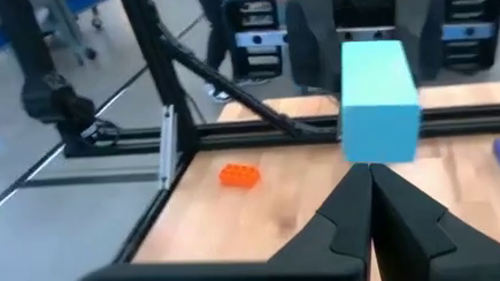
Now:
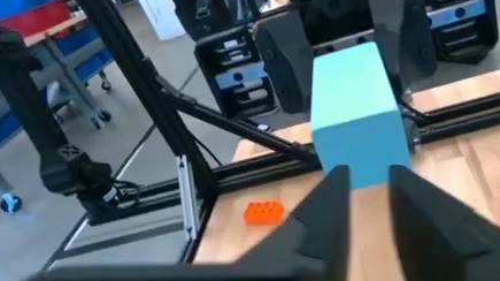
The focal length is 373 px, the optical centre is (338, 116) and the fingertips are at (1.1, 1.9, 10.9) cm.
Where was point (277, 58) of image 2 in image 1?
[303, 32]
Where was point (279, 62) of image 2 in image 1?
[305, 37]
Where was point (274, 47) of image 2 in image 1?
[302, 22]
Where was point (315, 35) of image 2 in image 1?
[338, 19]
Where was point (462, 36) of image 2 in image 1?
[465, 52]
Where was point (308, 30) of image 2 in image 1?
[335, 14]
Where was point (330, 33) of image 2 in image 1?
[351, 21]
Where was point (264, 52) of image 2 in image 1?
[291, 24]
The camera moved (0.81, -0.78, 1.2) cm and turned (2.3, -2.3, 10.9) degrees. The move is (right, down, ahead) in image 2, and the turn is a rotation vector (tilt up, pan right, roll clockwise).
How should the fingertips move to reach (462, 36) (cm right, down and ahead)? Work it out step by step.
Match in image 1: (465, 52)
Lens distortion: small
Without the rotation = (465, 52) rotated by (-2.3, 2.3, -10.9) degrees = (468, 42)
Disparity in x = 468 - 462 = 6 px, too small to triangulate
Estimated depth ≈ 24.8 cm
Right of the camera = (x - centre x) * depth / focal length = (462 - 338) * 24.8 / 373 = 8.2 cm
Down from the camera = (y - centre y) * depth / focal length = (36 - 116) * 24.8 / 373 = -5.3 cm
Offset = (right, down, depth) - fingertips = (8.2, -5.3, 24.8) - (1.1, 1.9, 10.9) = (7.1, -7.2, 13.9) cm
Would the fingertips close on that exact spot? no
